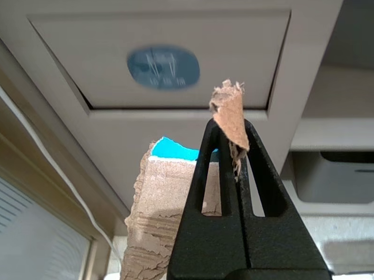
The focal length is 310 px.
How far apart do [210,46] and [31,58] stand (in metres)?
0.23

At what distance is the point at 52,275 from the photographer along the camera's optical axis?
692 mm

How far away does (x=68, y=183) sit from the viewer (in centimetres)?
56.5

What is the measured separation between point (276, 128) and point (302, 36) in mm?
199

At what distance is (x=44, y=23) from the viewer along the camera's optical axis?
1.180 feet

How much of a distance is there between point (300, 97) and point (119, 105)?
290mm

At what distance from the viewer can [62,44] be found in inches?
15.35

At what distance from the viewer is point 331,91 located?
26.07 inches

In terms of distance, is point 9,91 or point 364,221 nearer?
point 9,91

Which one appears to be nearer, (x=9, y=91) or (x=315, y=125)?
(x=9, y=91)

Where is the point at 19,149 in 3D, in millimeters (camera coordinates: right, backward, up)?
(-274, -513, -16)

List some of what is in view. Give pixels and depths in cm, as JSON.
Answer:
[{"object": "trash bin", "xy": [356, 183], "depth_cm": 78.9}]

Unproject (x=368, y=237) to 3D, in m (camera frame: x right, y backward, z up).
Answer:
(0.561, -0.914, -0.302)

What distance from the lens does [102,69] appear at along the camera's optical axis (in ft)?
1.42

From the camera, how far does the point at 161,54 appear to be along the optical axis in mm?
403

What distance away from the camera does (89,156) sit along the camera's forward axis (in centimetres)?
64.5

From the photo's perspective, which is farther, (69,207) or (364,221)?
(364,221)

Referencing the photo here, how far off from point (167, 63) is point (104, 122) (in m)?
0.18
